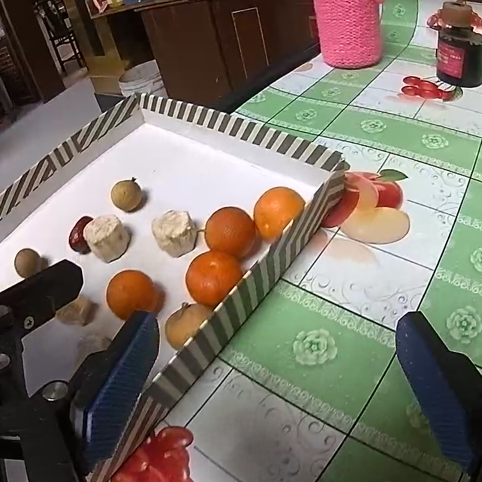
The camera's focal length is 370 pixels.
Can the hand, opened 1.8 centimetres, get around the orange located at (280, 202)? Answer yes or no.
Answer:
No
